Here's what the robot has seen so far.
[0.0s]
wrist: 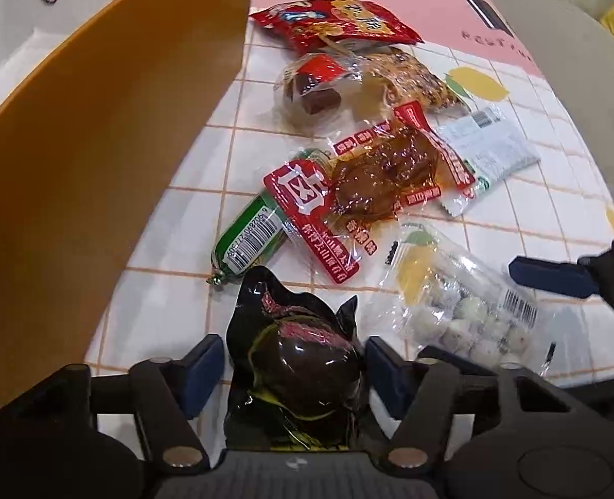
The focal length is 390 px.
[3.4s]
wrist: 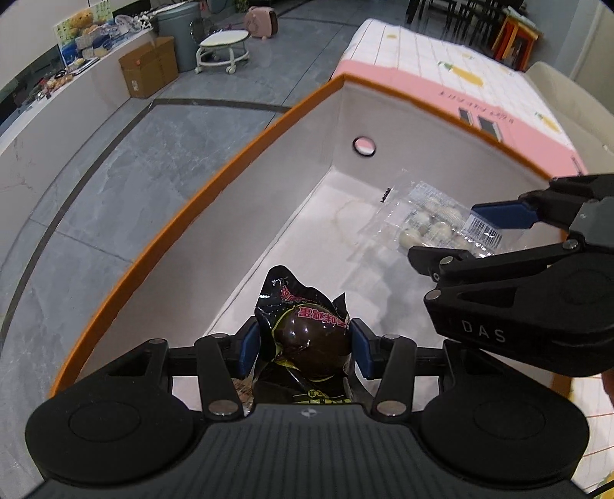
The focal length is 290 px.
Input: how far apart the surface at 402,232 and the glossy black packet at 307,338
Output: Approx. 0.094 metres.
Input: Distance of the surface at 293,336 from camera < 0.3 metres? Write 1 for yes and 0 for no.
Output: 1
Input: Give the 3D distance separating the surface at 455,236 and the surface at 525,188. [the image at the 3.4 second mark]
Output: Approx. 0.096 metres.
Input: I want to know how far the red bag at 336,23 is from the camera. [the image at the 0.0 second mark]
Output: Approx. 0.257 metres.
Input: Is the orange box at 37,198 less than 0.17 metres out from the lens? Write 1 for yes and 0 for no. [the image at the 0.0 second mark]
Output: 1
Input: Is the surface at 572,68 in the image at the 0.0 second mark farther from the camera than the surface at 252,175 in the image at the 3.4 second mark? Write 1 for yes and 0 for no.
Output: 1
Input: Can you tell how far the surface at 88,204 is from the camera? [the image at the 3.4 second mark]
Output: Approx. 0.760 metres.
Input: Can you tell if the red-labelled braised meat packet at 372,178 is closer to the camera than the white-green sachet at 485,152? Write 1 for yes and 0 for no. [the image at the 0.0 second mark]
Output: 1
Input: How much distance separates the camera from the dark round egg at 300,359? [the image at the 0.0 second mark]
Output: Approx. 0.130 metres.
